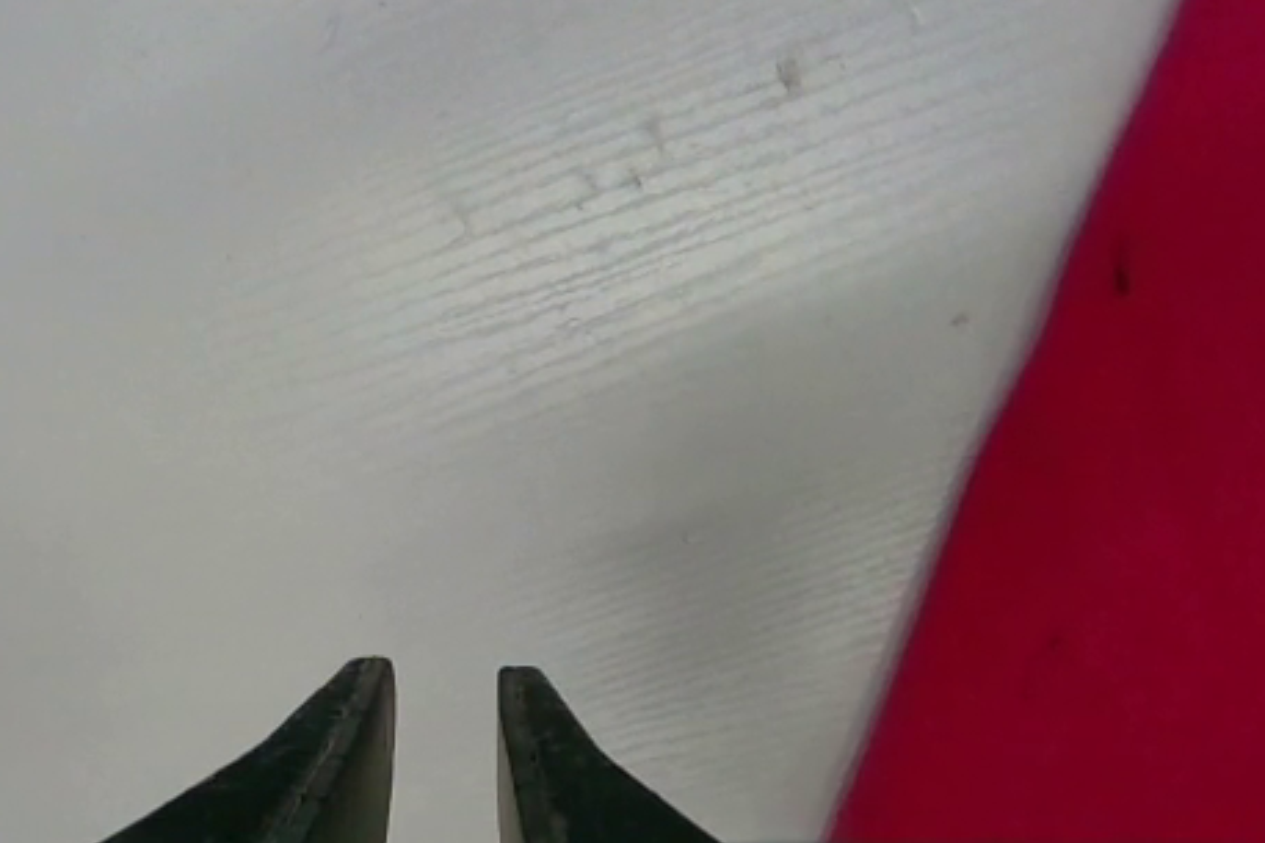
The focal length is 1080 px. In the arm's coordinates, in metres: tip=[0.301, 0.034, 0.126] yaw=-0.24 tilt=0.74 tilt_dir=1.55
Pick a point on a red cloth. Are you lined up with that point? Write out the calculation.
Red cloth: at (1142, 656)
Going straight down, the gripper lands at: (553, 557)
Offset right in the image ≈ 0.129 m
Offset up in the image ≈ -0.017 m
Image right, in the arm's axes = (cos(yaw), sin(yaw)) = (cos(-0.24), sin(-0.24)) = (0.971, -0.238)
Image up, in the arm's axes = (-sin(yaw), cos(yaw)) = (0.238, 0.971)
Move = offset right × image right + offset up × image up = 0.129 × (0.971, -0.238) + (-0.017) × (0.238, 0.971) = (0.121, -0.047) m
Target = tip + move = (0.301, 0.034) + (0.121, -0.047) = (0.422, -0.013) m
Length of the move = √(0.121² + (-0.047)²) = 0.130 m
Lined up (within 0.02 m)? 0.130 ≥ 0.02, so no
